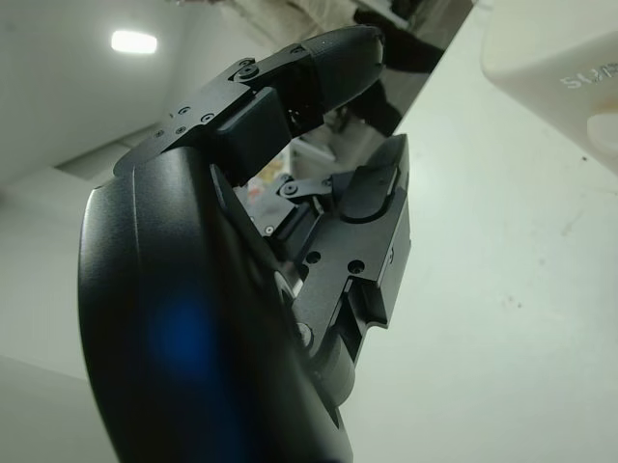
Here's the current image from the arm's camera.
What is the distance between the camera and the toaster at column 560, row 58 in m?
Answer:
Around 0.071 metres.
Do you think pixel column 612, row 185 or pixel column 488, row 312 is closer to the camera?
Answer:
Pixel column 612, row 185.
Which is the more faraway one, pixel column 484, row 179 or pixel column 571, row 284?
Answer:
Pixel column 484, row 179.
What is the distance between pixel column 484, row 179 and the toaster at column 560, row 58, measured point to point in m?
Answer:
Around 0.173 metres.
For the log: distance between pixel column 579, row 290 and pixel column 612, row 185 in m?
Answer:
Around 0.057 metres.
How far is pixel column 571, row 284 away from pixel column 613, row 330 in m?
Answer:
Around 0.028 metres.
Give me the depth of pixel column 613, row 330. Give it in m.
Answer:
Around 0.122 metres.
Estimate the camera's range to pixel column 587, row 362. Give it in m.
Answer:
Around 0.127 metres.
